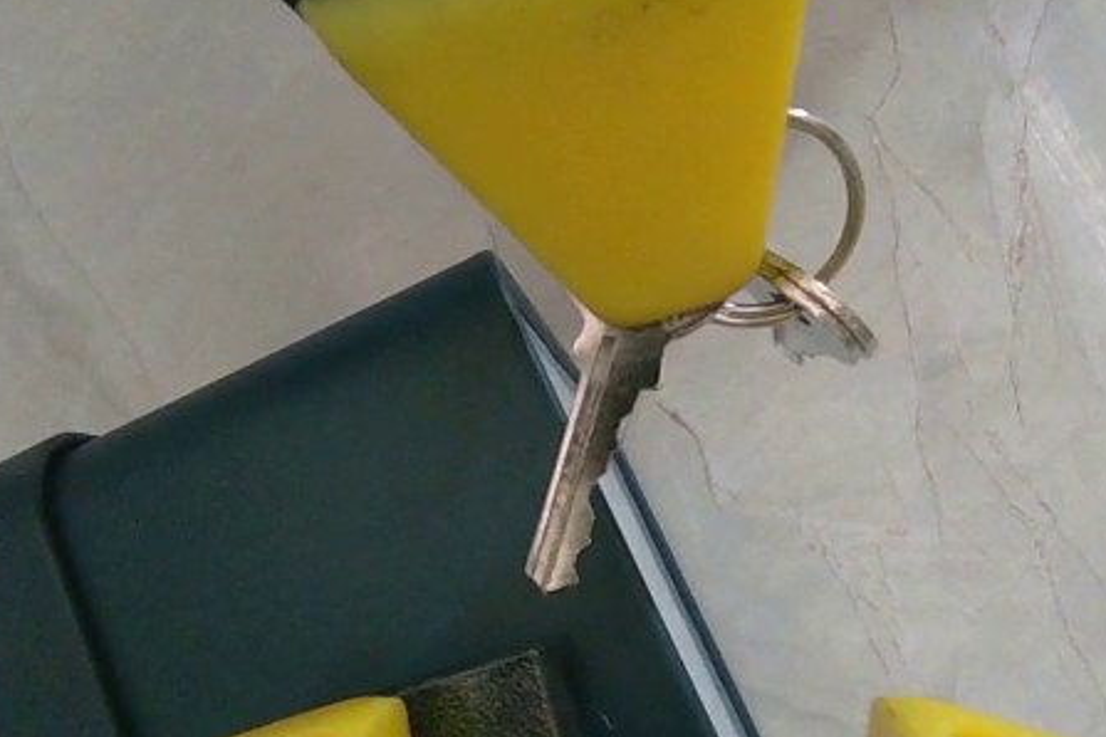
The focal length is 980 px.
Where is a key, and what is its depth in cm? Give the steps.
Pixel: (627, 357)
Edge pixels: (535, 582), (639, 328)
Apparent size = √((639 − 535)² + (582 − 328)²) = 274 px
True size ≈ 2.4 cm
Depth = focal length × true size / apparent size = 980 × 2.4 / 274 = 8.6 cm
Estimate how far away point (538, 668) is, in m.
0.102
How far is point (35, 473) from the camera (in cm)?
12.0
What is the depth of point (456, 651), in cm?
11.0
